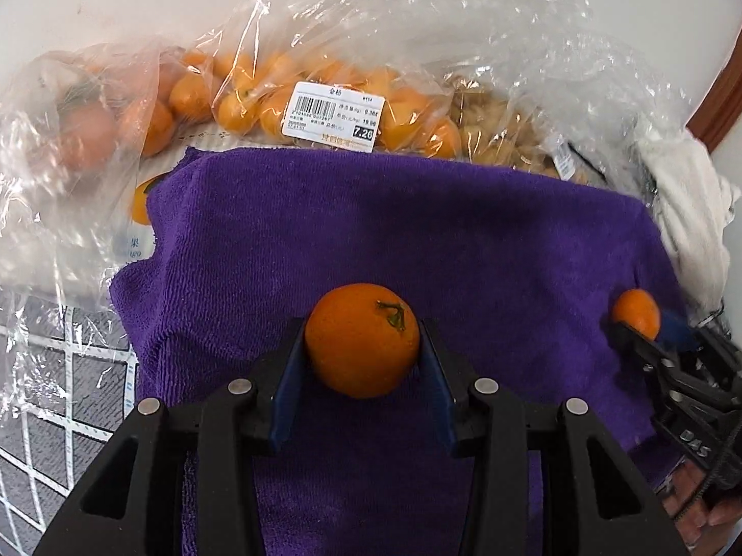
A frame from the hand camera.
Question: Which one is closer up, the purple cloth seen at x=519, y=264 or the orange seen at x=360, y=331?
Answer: orange

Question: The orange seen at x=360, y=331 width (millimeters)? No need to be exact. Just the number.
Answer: 39

